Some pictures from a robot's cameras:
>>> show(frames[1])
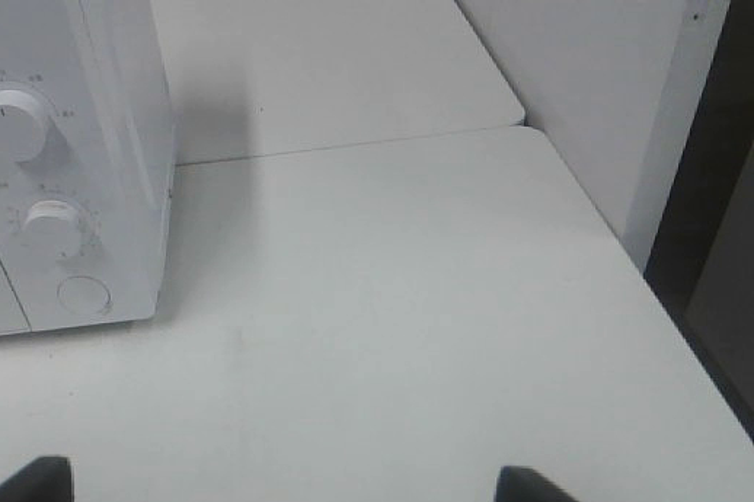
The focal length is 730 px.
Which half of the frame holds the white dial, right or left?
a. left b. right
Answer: a
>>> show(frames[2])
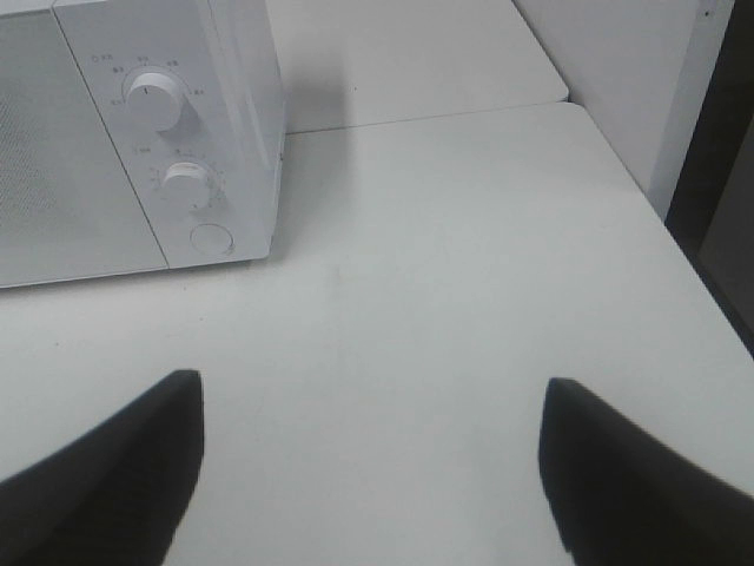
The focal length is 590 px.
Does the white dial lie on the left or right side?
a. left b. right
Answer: a
